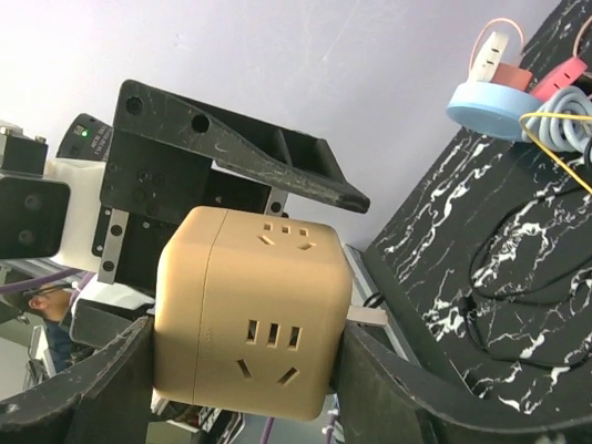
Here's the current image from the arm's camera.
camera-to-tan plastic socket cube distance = 12.3 centimeters
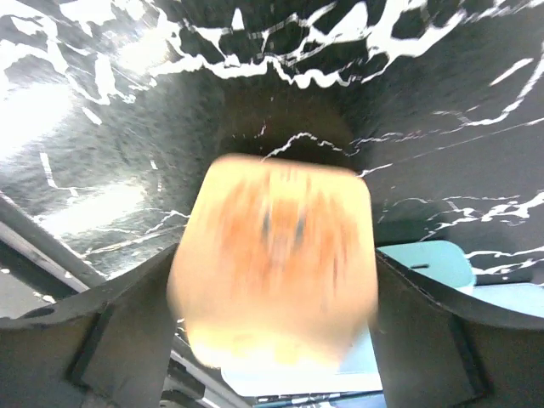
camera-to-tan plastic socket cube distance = 9.7 centimeters
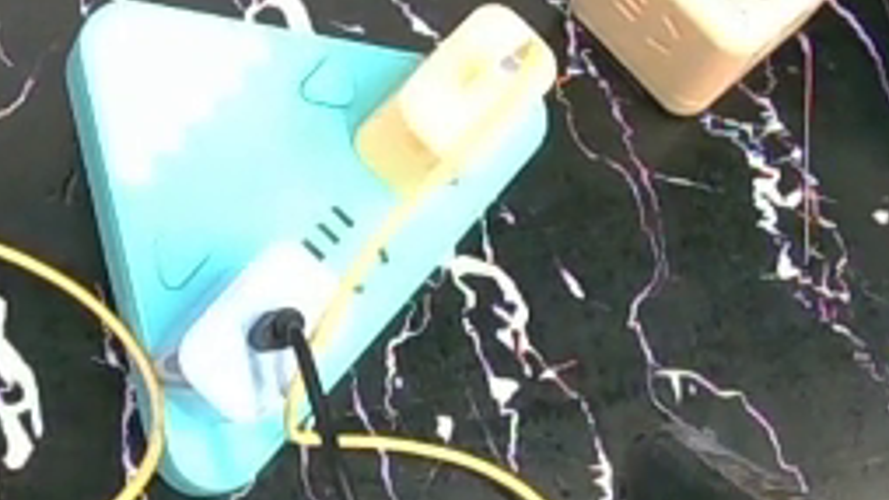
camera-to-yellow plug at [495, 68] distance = 33.9 centimeters
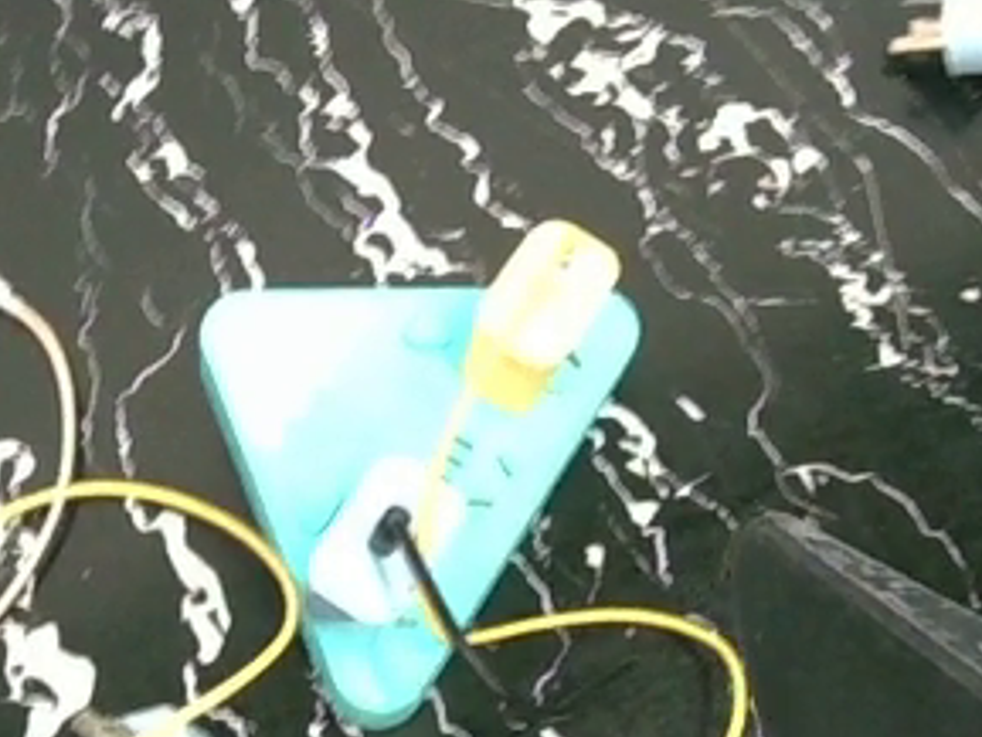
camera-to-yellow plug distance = 36.4 centimeters
